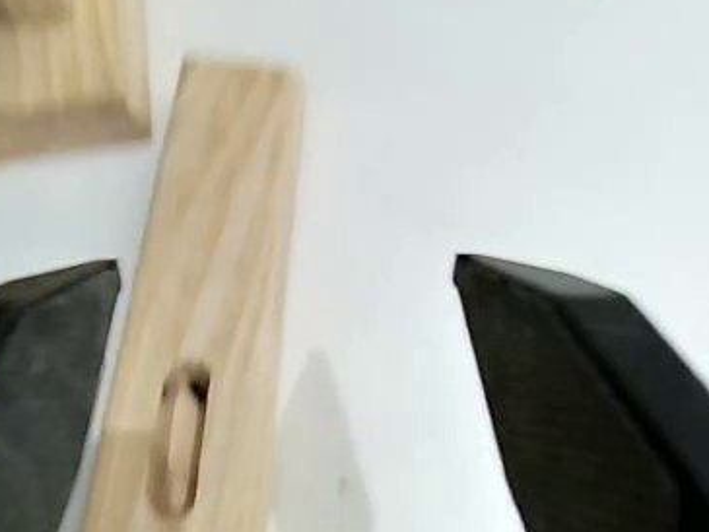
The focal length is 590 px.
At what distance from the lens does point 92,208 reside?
0.160 meters

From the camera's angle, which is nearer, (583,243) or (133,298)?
(133,298)

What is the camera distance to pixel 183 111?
151 millimetres

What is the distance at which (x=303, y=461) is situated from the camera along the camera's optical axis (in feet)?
0.450

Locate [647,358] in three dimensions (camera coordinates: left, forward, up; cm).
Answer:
(-3.0, 6.8, -1.0)

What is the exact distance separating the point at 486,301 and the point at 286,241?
0.063m

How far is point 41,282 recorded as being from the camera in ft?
0.252

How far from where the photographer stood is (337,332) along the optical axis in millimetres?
151

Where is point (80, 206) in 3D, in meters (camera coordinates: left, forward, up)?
(0.079, 0.160, 0.017)

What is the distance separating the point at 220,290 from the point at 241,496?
0.044 m

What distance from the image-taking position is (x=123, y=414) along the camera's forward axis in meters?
0.119

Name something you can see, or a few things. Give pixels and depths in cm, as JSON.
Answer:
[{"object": "loose leg", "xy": [199, 402], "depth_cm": 12.4}]

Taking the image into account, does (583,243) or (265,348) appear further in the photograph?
(583,243)

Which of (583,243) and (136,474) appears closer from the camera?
(136,474)

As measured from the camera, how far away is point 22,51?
0.158 metres

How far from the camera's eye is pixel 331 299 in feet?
0.505

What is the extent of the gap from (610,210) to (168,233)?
116 mm
